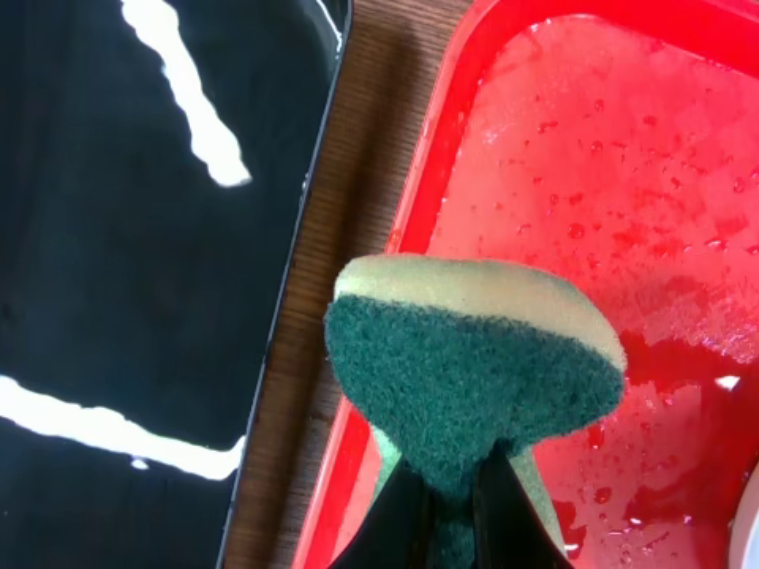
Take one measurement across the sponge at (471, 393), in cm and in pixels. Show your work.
Physical span ≈ 4.5 cm
Edges: (375, 434), (614, 334)
Span in pixels = √((614 - 375)² + (434 - 334)²) = 259 px
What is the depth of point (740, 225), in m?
0.186
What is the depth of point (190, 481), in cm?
18.9
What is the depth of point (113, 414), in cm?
18.1
